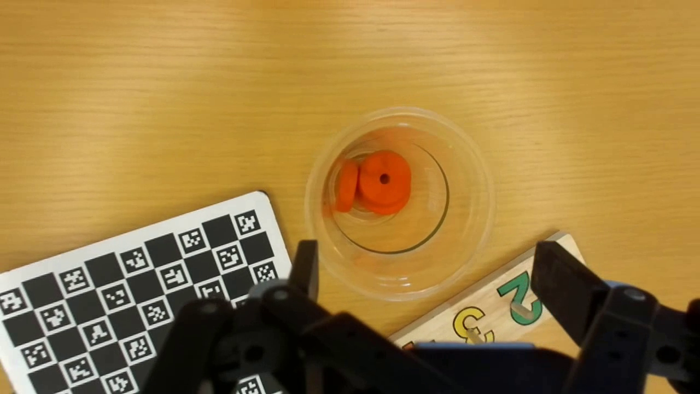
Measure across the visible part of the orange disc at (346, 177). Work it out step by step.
True size ≈ 3.8 cm
Edges: (345, 212), (348, 159)
Size in the image = √((348 − 345)² + (212 − 159)²) = 53 px
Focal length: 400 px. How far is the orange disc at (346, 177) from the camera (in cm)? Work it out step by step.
Distance = focal length × true size / size in the image = 400 × 3.8 / 53 = 28.7 cm
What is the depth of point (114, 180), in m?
0.281
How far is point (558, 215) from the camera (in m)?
0.322
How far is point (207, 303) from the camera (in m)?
0.106
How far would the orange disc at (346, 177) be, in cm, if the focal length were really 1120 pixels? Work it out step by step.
Distance = focal length × true size / size in the image = 1120 × 3.8 / 53 = 80.3 cm
